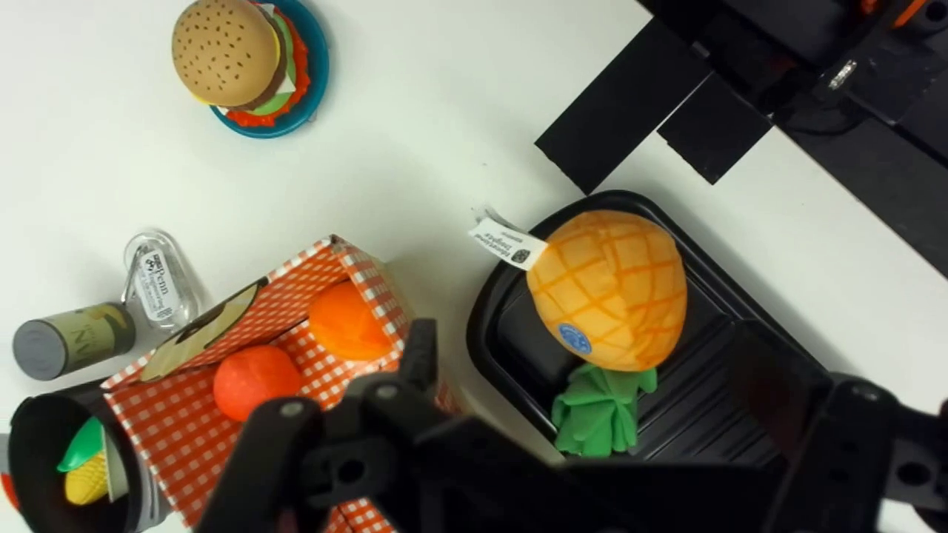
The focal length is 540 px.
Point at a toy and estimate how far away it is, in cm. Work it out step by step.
Position in the image: (607, 272)
Edge pixels: (545, 250), (682, 326)
Span in pixels = sqrt((682 - 545)^2 + (326 - 250)^2) = 157 px
Real span ≈ 8.3 cm
Distance = focal length * real span / span in pixels = 540 * 8.3 / 157 = 28.5 cm
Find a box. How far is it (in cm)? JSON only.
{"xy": [182, 434], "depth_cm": 34.8}
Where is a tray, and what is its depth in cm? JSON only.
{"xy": [715, 419], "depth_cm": 36.0}
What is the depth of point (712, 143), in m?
0.34
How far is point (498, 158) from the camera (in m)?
0.36
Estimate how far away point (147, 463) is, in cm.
32.7
